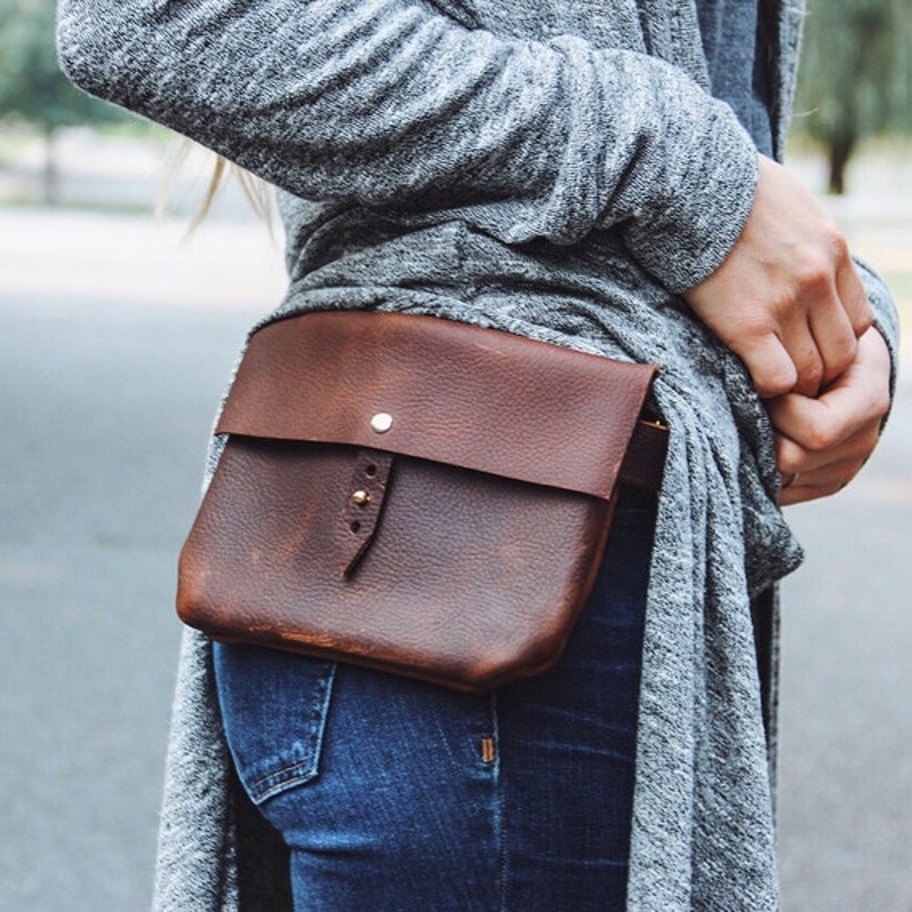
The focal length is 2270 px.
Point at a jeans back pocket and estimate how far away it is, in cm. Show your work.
Position in the image: (272, 716)
Edge pixels: (261, 648), (284, 789)
Apparent span = sqrt((284 - 261)^2 + (789 - 648)^2) = 143 px
Real span: about 6.7 cm
Distance = focal length * real span / apparent span = 2270 * 6.7 / 143 = 106.4 cm
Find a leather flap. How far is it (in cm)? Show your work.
Position in the image: (440, 397)
Edge pixels: (239, 368), (636, 423)
Apparent span = sqrt((636 - 239)^2 + (423 - 368)^2) = 401 px
Real span: about 18.7 cm
Distance = focal length * real span / apparent span = 2270 * 18.7 / 401 = 105.9 cm
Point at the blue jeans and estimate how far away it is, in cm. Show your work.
Position in the image: (453, 765)
Edge pixels: (261, 810), (636, 724)
Apparent span = sqrt((636 - 261)^2 + (810 - 724)^2) = 385 px
Real span: about 17.6 cm
Distance = focal length * real span / apparent span = 2270 * 17.6 / 385 = 103.8 cm
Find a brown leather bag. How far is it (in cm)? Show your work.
Position in the image: (413, 495)
Edge pixels: (188, 538), (663, 442)
Apparent span = sqrt((663 - 188)^2 + (538 - 442)^2) = 485 px
Real span: about 22.5 cm
Distance = focal length * real span / apparent span = 2270 * 22.5 / 485 = 105.3 cm
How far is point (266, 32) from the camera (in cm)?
102.8
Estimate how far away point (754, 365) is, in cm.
110.0
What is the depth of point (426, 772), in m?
1.03
